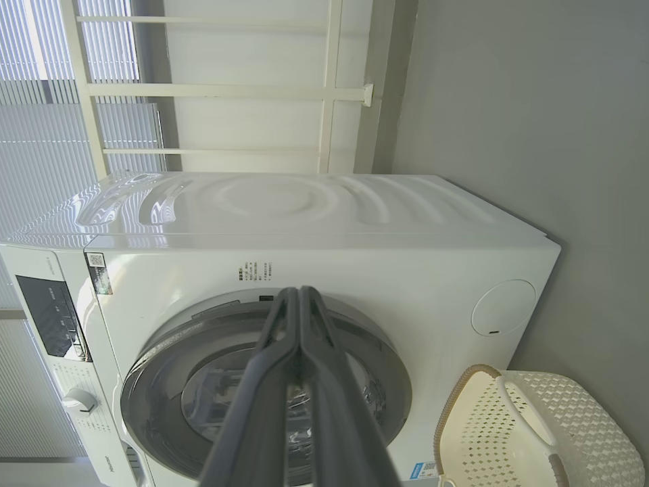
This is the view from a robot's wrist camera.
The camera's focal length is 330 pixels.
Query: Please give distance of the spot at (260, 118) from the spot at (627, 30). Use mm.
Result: Somewhere around 829 millimeters.
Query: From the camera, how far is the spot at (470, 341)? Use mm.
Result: 496 millimeters from the camera.
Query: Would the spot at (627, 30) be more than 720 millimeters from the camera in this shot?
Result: no
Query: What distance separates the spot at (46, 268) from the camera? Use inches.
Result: Estimated at 13.7 inches.
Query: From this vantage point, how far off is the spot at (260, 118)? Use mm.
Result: It's roughly 1002 millimeters from the lens.
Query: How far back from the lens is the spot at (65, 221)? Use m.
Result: The spot at (65, 221) sits about 0.406 meters away.
